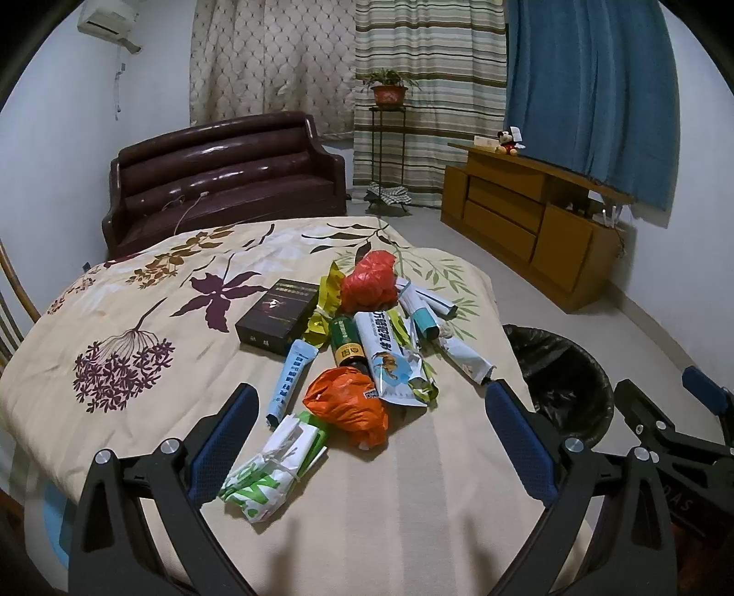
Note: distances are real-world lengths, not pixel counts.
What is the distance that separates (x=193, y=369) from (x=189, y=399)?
36mm

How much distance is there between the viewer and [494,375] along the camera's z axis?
0.223 meters

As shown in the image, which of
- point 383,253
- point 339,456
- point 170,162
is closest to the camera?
point 339,456

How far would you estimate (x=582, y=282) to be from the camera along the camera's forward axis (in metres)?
1.153

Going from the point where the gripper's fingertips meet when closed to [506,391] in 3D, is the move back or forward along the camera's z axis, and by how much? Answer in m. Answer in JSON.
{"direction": "back", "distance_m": 0.034}

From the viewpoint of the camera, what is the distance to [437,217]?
2.313 metres

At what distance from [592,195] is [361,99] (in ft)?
6.954

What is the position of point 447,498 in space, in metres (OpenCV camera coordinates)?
(0.048, 0.119, 0.143)

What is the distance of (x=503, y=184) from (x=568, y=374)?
1415 millimetres

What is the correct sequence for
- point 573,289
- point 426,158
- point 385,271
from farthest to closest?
point 426,158 → point 573,289 → point 385,271

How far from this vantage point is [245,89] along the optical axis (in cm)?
178.2

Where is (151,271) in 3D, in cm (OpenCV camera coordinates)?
(-37.2, -6.3, 36.7)

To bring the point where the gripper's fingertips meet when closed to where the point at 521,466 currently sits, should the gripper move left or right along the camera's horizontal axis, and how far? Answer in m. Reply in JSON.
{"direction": "right", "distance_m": 0.050}

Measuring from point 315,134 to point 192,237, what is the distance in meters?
2.206

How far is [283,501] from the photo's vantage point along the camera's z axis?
0.133 metres

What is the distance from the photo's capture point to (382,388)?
186mm

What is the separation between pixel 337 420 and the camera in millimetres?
167

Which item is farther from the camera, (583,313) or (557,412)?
(583,313)

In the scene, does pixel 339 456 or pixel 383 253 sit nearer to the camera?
pixel 339 456

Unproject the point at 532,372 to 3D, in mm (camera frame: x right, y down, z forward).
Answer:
(283, 111, 428)

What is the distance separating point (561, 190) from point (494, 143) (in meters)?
0.659

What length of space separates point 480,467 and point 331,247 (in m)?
0.350

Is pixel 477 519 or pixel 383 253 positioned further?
pixel 383 253

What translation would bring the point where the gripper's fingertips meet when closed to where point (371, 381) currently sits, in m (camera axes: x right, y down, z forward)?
(0.000, 0.017, 0.067)

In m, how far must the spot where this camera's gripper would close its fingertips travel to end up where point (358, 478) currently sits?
0.079

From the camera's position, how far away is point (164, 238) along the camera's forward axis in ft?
4.718

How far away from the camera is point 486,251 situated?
179.2 centimetres
